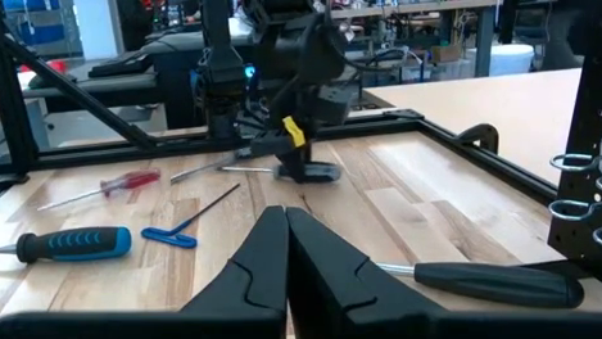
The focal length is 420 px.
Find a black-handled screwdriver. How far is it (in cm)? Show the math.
Position in the image: (506, 284)
Edge pixels: (478, 299), (482, 264)
Size in the image = √((482 − 478)² + (299 − 264)²) = 35 px
Physical size ≈ 2.8 cm
Depth = focal length × physical size / size in the image = 420 × 2.8 / 35 = 33.6 cm
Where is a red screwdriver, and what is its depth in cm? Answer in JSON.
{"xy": [137, 179], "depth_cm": 66.3}
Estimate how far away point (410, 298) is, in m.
0.06
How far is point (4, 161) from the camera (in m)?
0.75
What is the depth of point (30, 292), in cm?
40.6
